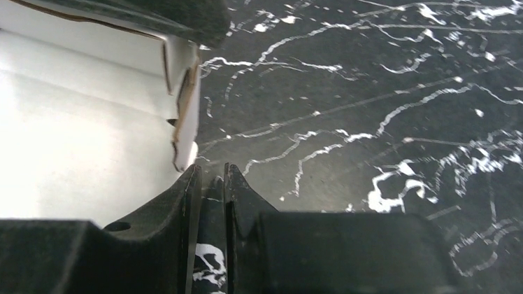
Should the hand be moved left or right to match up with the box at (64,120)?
Left.
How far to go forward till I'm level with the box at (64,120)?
0.04m.
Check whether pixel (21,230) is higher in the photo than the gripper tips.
No.
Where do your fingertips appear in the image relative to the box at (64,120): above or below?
Below.
